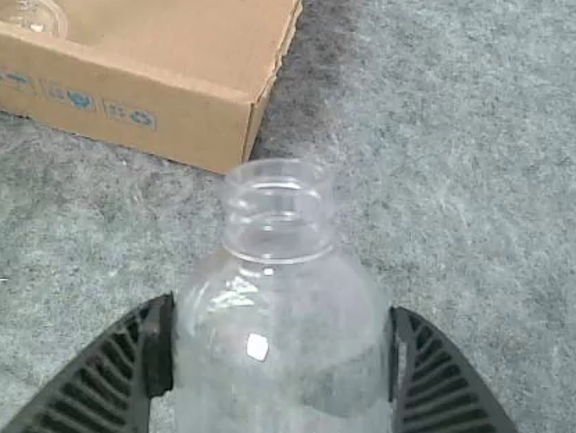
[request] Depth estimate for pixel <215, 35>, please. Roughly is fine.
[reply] 28 centimetres
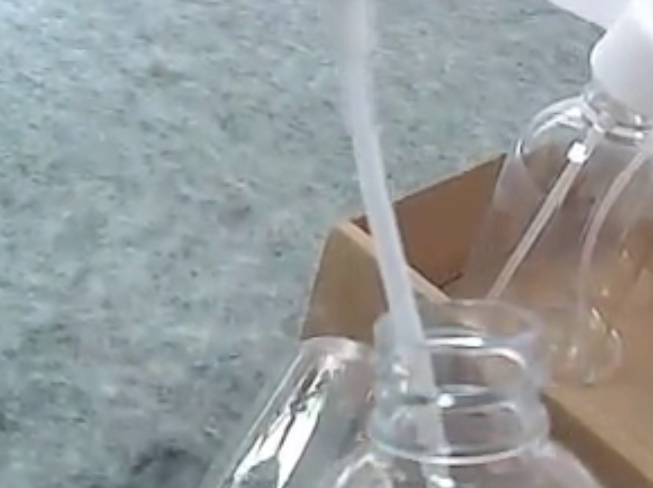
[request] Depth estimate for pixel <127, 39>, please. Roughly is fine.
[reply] 47 centimetres
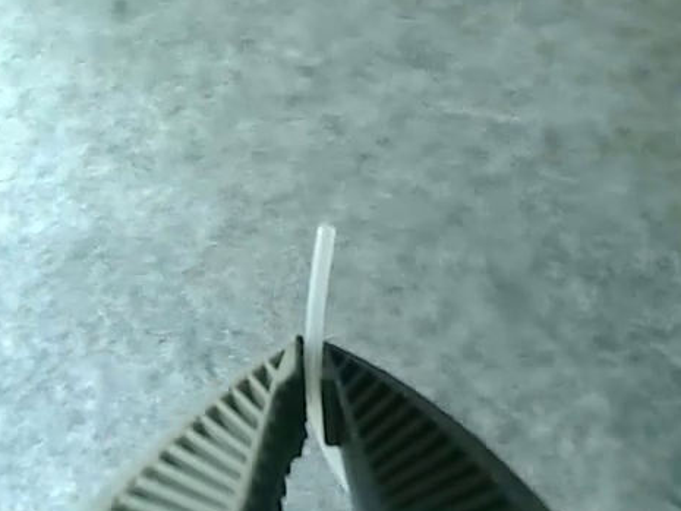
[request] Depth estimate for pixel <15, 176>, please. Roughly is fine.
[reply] 25 centimetres
